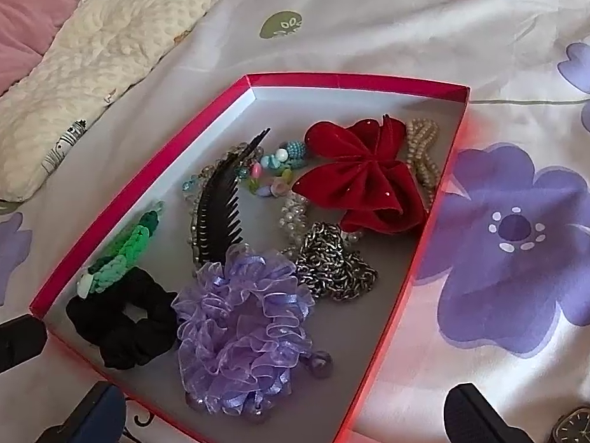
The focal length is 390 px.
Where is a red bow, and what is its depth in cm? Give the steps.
Location: (363, 179)
Edge pixels: (294, 183), (411, 172)
Apparent size = sqrt((411 - 294)^2 + (183 - 172)^2) = 118 px
Actual size: about 6.7 cm
Depth = focal length * actual size / apparent size = 390 * 6.7 / 118 = 22.1 cm
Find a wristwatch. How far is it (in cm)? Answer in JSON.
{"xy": [582, 435], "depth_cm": 13.0}
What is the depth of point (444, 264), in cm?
20.1
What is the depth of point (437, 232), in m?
0.21
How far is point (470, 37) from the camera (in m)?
0.30
